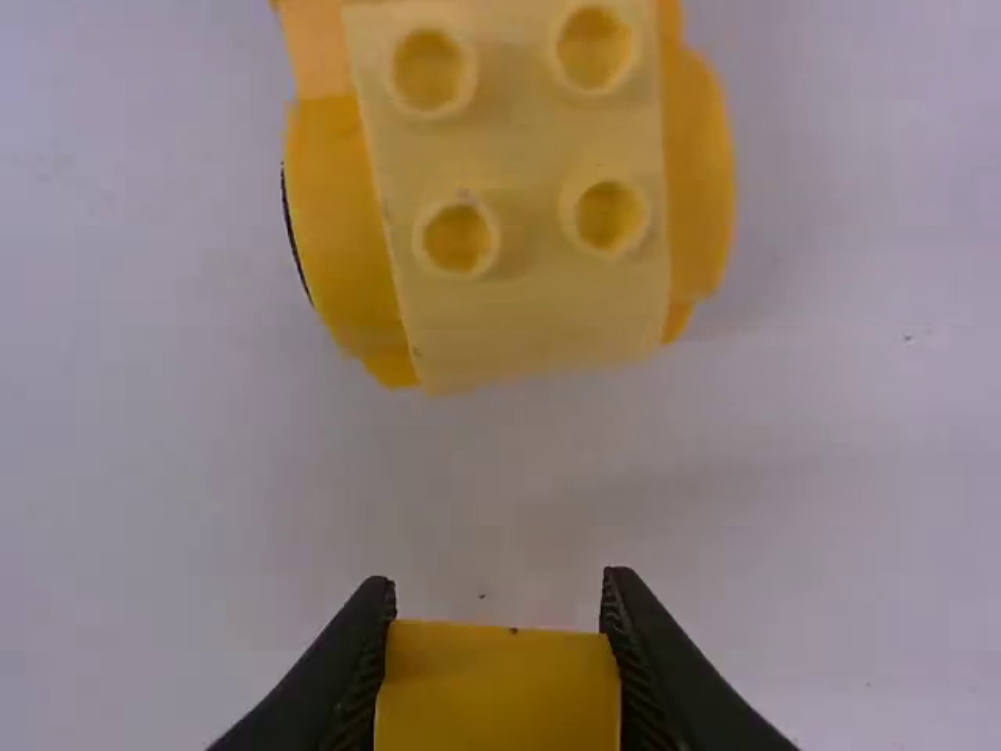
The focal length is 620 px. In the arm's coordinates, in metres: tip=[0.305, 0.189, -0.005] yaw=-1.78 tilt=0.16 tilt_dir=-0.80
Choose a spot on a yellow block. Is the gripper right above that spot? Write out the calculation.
Yellow block: at (498, 692)
Where the gripper would land: (506, 607)
Offset right in the image ≈ -0.003 m
Offset up in the image ≈ -0.003 m
Image right, in the arm's axes = (cos(yaw), sin(yaw)) = (cos(-1.78), sin(-1.78)) = (-0.208, -0.978)
Image up, in the arm's axes = (-sin(yaw), cos(yaw)) = (0.978, -0.208)
Move = offset right × image right + offset up × image up = -0.003 × (-0.208, -0.978) + (-0.003) × (0.978, -0.208) = (-0.002, 0.004) m
Goal = tip + move = (0.305, 0.189) + (-0.002, 0.004) = (0.303, 0.193) m
Distance to move = √((-0.002)² + 0.004²) = 0.004 m
Lined up (within 0.02 m)? 0.004 < 0.02, so yes
